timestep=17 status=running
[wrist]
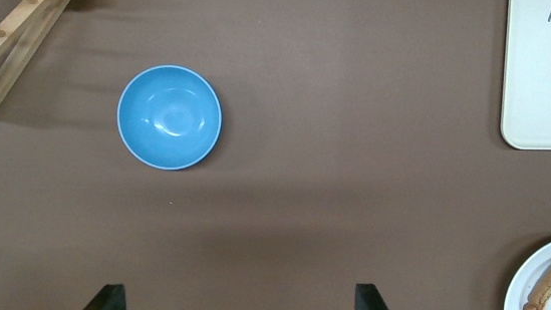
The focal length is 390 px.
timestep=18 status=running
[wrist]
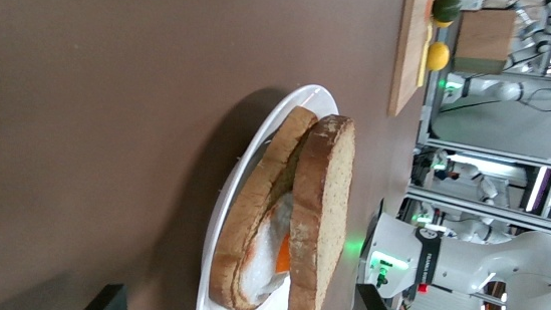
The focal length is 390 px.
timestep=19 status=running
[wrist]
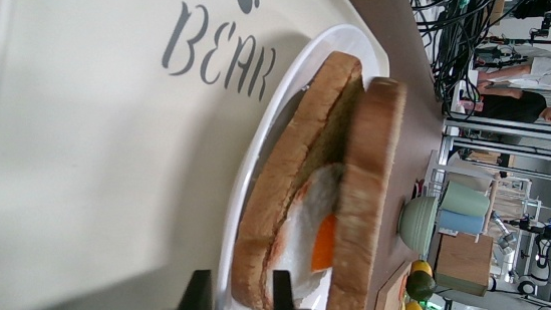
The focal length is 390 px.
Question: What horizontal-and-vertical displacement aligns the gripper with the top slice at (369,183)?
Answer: 2.1 inches to the right, 1.8 inches up

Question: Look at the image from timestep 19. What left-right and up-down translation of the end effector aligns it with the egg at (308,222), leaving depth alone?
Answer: 1.3 inches to the right, 0.8 inches up

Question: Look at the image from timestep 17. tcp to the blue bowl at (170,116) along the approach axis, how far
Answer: Approximately 15.1 inches

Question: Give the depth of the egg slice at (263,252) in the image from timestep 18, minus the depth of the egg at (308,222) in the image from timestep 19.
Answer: 1.9 inches

